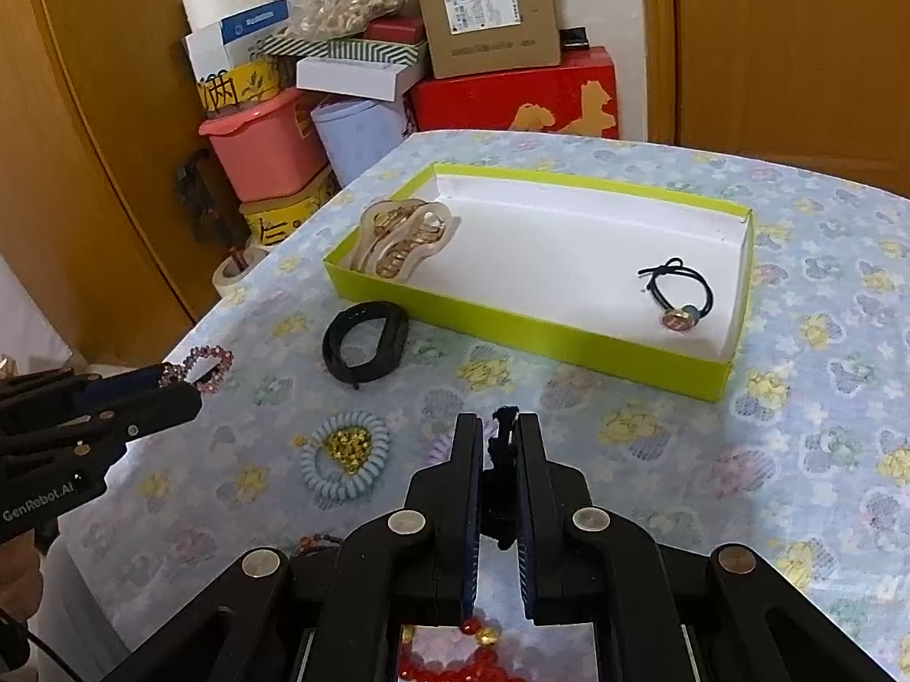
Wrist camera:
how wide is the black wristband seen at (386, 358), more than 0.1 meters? no
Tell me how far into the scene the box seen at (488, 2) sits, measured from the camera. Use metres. 0.718 meters
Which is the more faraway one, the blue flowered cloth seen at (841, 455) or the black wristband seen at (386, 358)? the black wristband
